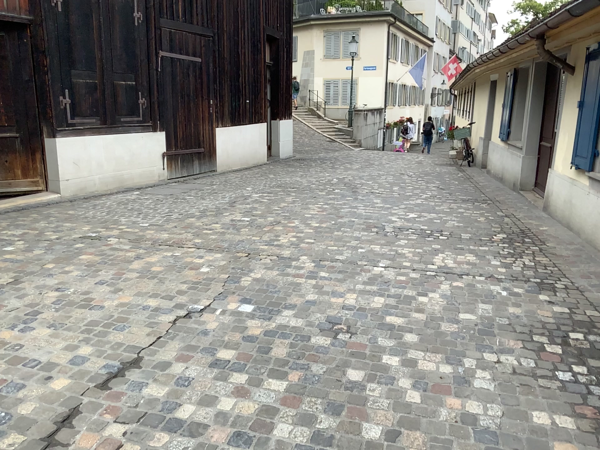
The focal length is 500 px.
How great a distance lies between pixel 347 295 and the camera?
3.52m

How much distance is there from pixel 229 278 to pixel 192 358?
120 cm

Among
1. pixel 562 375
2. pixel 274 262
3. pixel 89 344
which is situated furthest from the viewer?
pixel 274 262

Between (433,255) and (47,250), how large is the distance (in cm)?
352

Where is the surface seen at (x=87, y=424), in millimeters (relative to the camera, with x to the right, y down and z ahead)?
(-892, 852, 2137)

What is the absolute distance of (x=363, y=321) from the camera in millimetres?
3117

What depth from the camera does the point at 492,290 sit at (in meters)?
3.61

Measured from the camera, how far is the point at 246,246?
4695 mm

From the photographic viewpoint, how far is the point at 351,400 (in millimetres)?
2311

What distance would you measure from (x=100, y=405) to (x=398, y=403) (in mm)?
1358

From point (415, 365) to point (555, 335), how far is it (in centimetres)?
96

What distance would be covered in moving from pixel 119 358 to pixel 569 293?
3060 millimetres

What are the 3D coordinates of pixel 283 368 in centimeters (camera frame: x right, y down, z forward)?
(-6, 74, 259)

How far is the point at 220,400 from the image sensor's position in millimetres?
2314

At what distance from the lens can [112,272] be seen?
400cm

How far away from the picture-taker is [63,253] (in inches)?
177

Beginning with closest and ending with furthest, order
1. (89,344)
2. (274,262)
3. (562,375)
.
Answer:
(562,375) < (89,344) < (274,262)

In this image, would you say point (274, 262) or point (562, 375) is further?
point (274, 262)

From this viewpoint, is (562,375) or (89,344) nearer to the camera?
(562,375)

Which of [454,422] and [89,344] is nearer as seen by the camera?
[454,422]

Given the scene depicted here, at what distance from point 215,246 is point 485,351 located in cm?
272

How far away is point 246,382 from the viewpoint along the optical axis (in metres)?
2.46

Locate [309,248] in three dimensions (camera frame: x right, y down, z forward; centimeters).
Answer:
(13, 21, 462)
